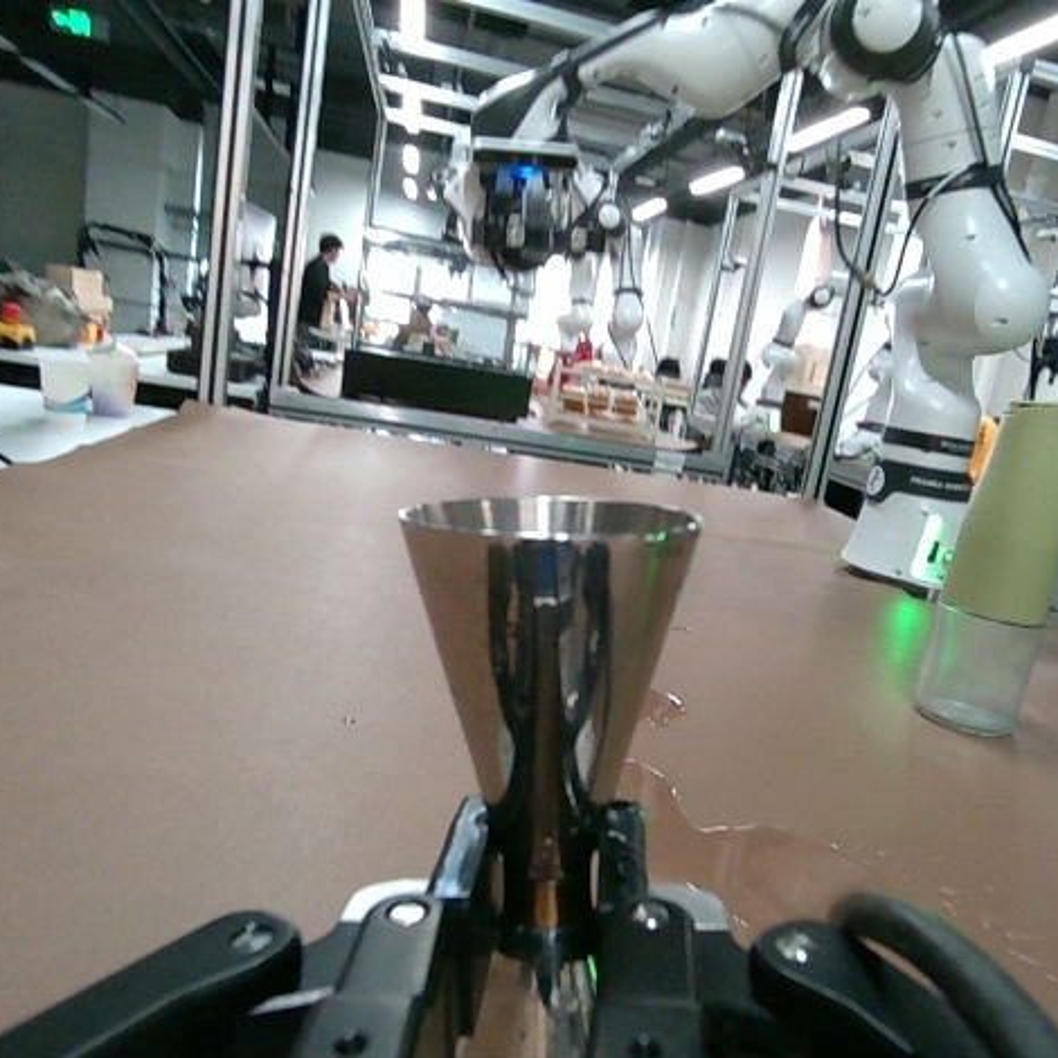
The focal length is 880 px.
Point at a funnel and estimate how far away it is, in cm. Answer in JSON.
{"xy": [548, 595], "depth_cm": 11.8}
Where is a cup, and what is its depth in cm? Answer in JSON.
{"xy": [64, 372], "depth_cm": 121.4}
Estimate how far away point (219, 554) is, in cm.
71.2
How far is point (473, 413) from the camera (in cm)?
229.4
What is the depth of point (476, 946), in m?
0.135
